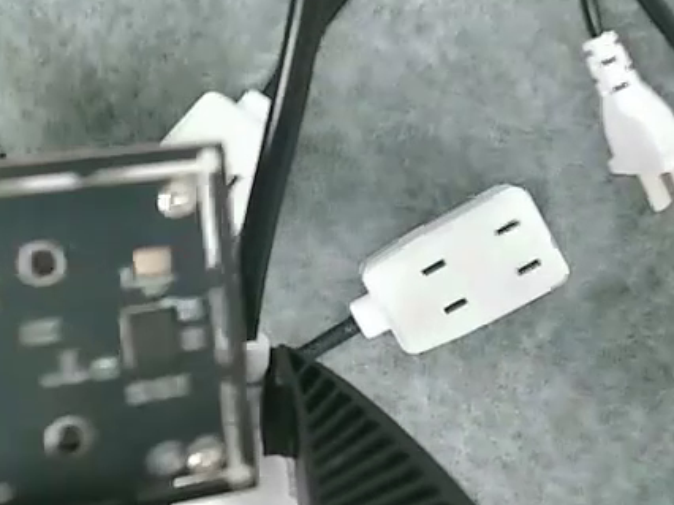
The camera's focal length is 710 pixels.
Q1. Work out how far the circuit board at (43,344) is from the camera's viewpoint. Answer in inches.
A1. That's 3.3 in.

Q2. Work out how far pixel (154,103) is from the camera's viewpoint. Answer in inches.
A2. That's 7.9 in.

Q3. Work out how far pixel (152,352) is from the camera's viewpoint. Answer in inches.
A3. That's 3.5 in.

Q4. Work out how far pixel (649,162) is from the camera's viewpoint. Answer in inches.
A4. That's 7.8 in.

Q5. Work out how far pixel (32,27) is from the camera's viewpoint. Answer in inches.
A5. That's 7.7 in.

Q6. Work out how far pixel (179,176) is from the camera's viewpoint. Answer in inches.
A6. That's 3.4 in.

